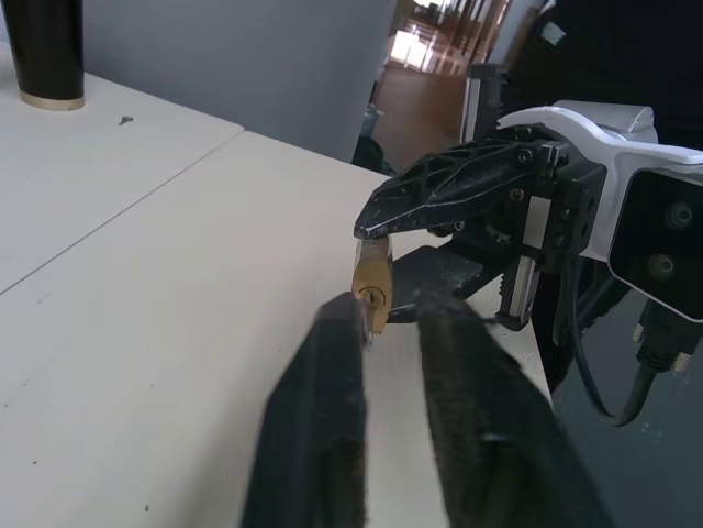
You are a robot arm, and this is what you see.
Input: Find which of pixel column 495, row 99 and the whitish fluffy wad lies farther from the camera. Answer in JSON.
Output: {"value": null}
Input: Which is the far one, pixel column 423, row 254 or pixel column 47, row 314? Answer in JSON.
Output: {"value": "pixel column 47, row 314"}
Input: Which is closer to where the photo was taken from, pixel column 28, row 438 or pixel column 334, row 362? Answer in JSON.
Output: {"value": "pixel column 334, row 362"}
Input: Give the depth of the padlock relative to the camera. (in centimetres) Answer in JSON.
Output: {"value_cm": 10.8}
